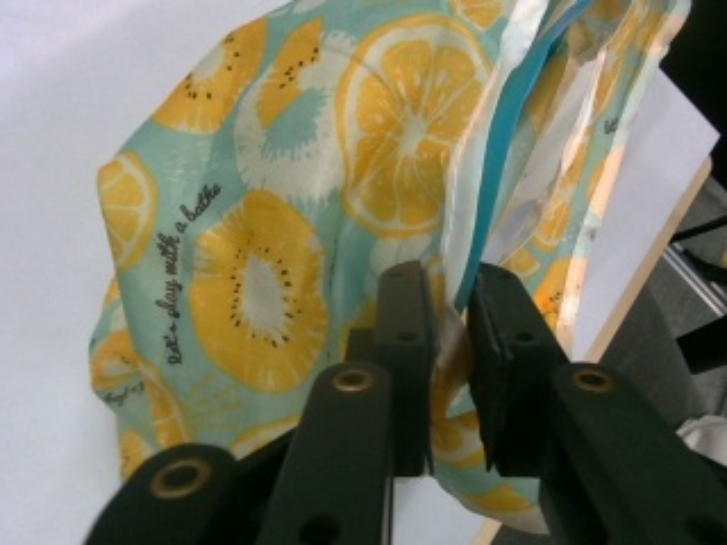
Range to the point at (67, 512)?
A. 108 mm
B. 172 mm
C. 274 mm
C
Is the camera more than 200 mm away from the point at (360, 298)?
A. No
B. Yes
A
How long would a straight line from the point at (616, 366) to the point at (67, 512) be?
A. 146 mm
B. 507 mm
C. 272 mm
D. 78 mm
B
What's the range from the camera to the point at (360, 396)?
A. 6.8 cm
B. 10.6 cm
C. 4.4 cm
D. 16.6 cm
A
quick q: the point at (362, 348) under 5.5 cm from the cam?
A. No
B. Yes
A
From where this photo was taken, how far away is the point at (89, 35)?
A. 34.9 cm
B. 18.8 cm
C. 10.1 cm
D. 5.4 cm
A
